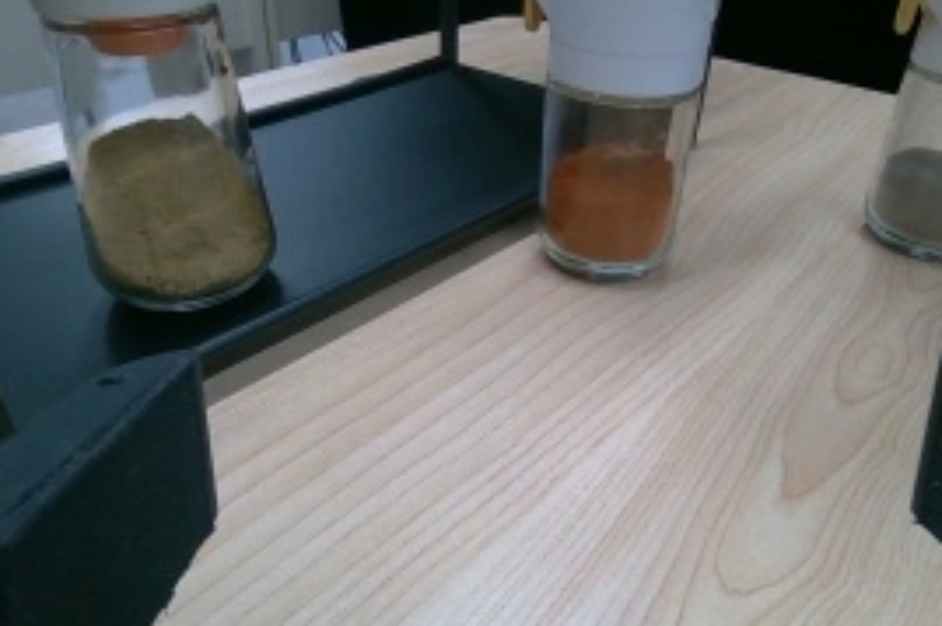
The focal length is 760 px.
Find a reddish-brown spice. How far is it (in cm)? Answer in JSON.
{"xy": [611, 190], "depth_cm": 30.3}
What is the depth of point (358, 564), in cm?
20.6
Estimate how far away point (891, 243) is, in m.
0.362
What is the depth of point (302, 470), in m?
0.234
